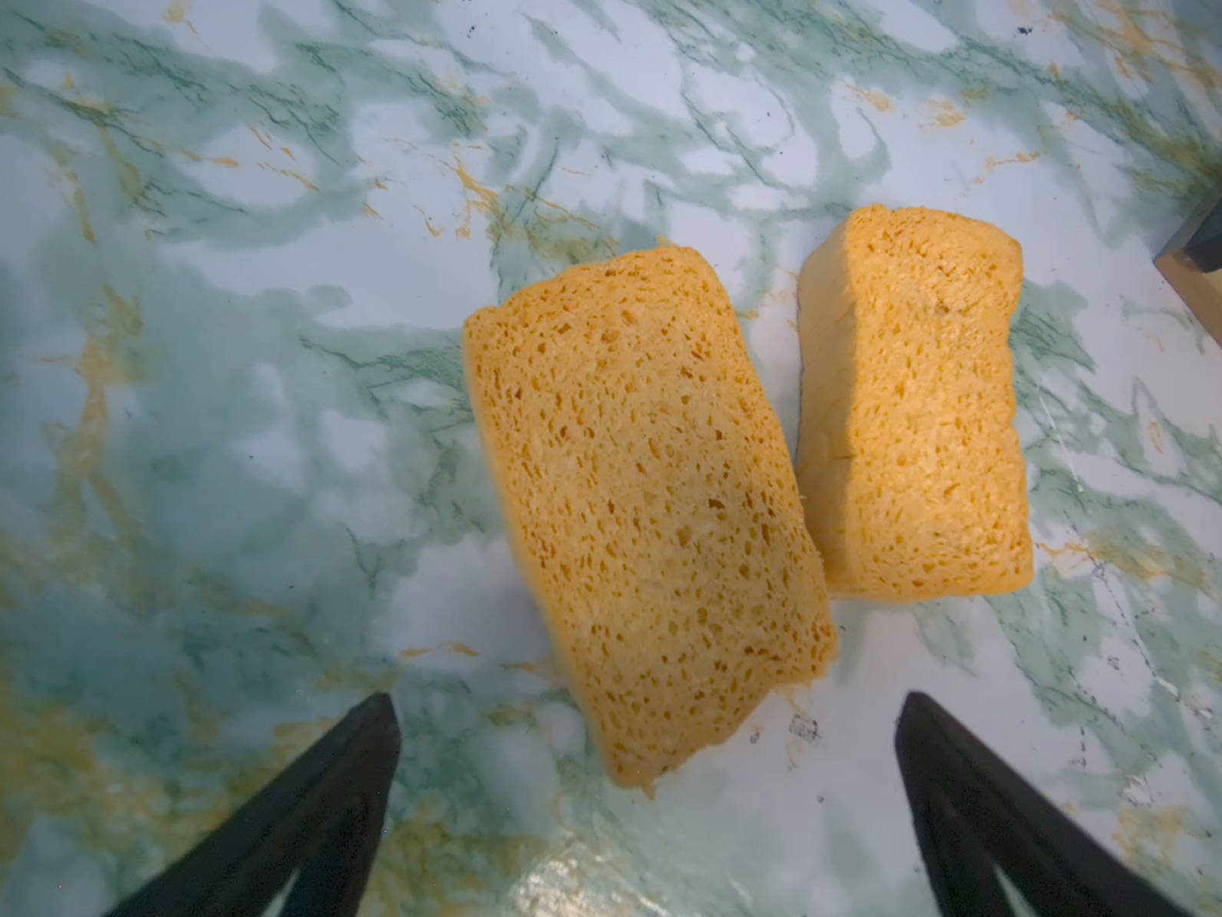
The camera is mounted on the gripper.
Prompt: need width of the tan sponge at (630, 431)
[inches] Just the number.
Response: 2.8

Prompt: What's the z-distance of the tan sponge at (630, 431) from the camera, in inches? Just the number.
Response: 4.9

